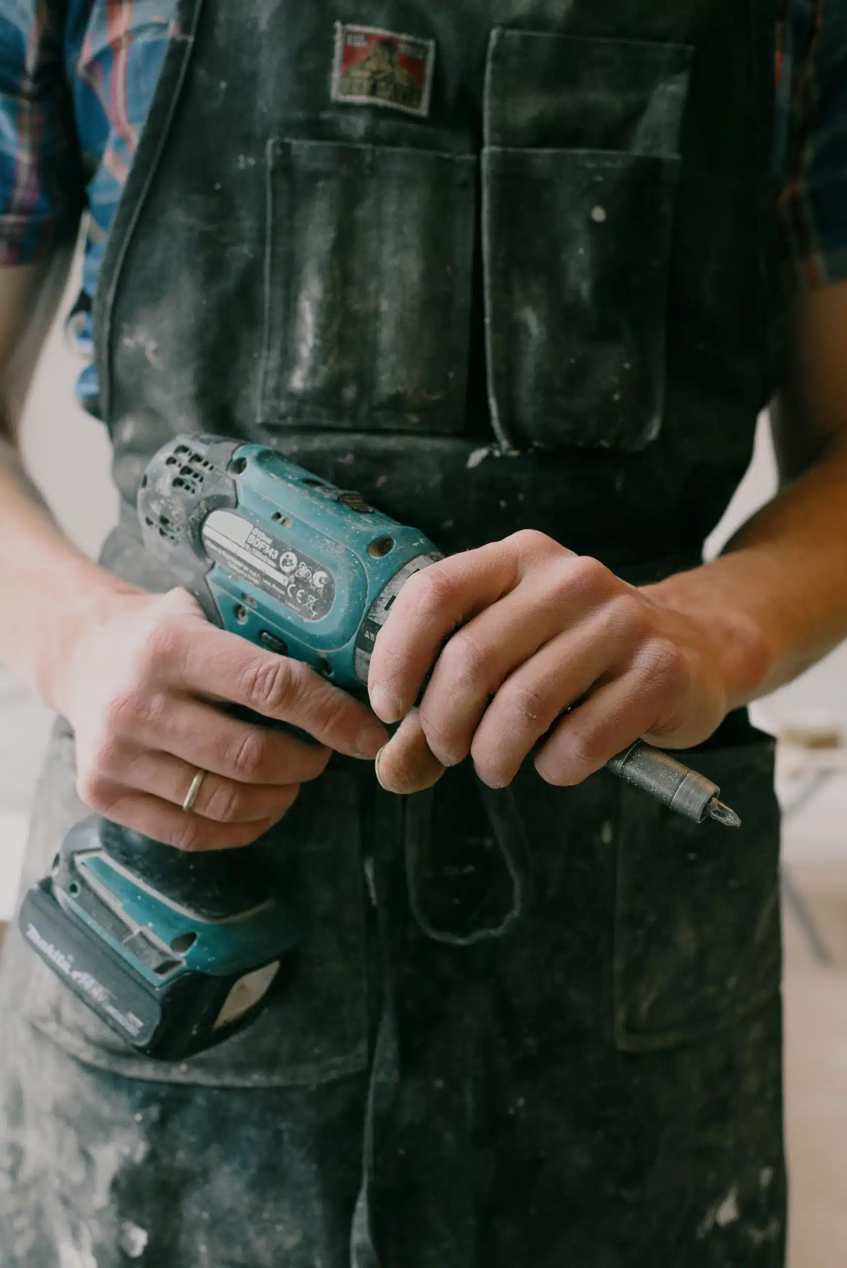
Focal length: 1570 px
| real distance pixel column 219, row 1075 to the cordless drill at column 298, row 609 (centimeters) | 21.3 |
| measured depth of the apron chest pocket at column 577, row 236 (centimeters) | 66.6 |
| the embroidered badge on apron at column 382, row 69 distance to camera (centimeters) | 64.8 |
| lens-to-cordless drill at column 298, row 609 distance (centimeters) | 61.1 |
